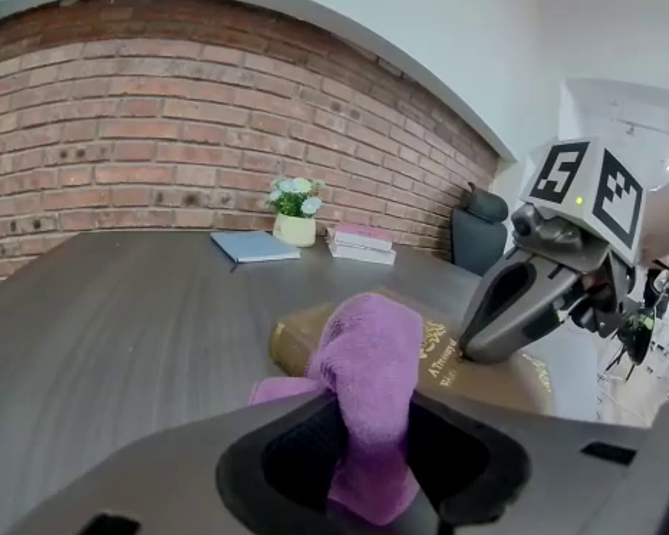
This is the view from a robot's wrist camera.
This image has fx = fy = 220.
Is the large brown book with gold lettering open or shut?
Shut
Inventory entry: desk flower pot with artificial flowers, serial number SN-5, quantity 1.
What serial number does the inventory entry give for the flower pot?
SN-5
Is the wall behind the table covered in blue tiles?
No, it is a brick wall.
Let me check the distance from the book at pixel column 484, row 363 to the spot at pixel column 497, row 237. Measure in meters. No need to be exact. Return JSON.
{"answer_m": 1.20}
Which one's further back, the cloth at pixel column 369, row 382 or the spot at pixel column 211, row 245? Return JSON.
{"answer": "spot at pixel column 211, row 245"}
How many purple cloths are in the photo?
There is one purple cloth.
